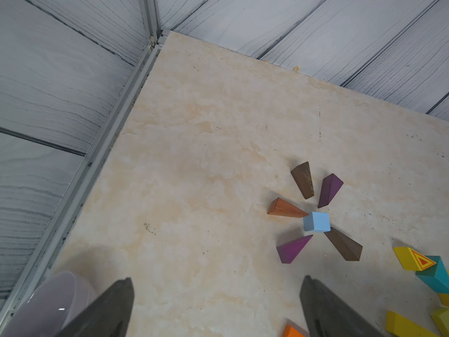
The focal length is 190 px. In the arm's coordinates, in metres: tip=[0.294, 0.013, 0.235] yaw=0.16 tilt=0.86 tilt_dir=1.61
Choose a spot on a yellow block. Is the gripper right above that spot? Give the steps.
Yellow block: pixel (408, 258)
Where the gripper would land: (193, 267)
Offset right in the image ≈ 0.376 m
Offset up in the image ≈ 0.011 m
Image right, in the arm's axes = (cos(yaw), sin(yaw)) = (cos(0.16), sin(0.16)) = (0.987, 0.159)
Image up, in the arm's axes = (-sin(yaw), cos(yaw)) = (-0.159, 0.987)
Move = offset right · image right + offset up · image up = 0.376 · (0.987, 0.159) + 0.011 · (-0.159, 0.987) = (0.369, 0.071) m
Target = tip + move = (0.294, 0.013) + (0.369, 0.071) = (0.663, 0.084) m
Length of the move = √(0.369² + 0.071²) = 0.376 m
Lined up (within 0.02 m)? 0.376 ≥ 0.02, so no
